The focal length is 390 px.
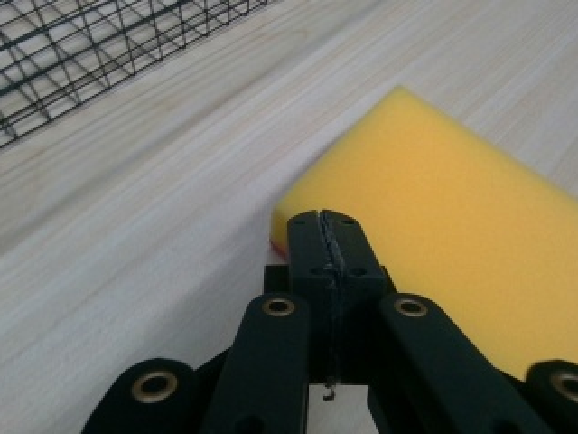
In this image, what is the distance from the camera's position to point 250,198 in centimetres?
14.8

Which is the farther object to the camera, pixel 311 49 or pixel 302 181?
pixel 311 49

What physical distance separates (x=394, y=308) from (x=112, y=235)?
10.3cm

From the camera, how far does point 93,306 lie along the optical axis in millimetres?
123

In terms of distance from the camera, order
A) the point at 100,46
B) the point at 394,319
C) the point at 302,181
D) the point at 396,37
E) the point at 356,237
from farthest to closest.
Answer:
the point at 396,37, the point at 100,46, the point at 302,181, the point at 356,237, the point at 394,319

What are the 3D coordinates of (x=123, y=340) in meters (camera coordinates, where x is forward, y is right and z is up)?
(0.119, -0.051, -0.038)

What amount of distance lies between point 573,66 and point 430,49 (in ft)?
0.254

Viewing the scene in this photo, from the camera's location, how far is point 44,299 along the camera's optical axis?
0.122 m

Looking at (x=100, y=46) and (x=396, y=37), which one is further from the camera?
(x=396, y=37)

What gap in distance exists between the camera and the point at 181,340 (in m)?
0.121

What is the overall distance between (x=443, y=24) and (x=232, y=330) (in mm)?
193

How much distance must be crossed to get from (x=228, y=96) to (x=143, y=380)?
13.7 cm

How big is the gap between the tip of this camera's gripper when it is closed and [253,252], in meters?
0.034

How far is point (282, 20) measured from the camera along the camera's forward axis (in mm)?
198

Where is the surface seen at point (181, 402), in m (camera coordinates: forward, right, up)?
(0.052, -0.014, -0.025)

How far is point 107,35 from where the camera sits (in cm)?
17.8

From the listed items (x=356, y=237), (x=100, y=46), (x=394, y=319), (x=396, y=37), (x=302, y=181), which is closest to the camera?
(x=394, y=319)

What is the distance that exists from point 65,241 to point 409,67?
0.552 ft

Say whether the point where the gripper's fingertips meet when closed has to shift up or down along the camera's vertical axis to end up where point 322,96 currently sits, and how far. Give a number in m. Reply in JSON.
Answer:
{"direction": "up", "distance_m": 0.061}

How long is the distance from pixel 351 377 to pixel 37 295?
10.3 cm

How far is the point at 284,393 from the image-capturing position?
0.170 ft

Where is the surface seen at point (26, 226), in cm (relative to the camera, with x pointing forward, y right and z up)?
(13.3, -9.1, -0.3)

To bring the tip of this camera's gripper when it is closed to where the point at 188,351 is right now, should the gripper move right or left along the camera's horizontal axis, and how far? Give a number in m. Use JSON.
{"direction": "left", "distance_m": 0.040}

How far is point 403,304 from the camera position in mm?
73

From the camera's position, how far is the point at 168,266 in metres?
0.132

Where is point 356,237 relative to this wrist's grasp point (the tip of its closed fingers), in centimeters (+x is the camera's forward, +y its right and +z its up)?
(-1.9, 0.7, 0.2)
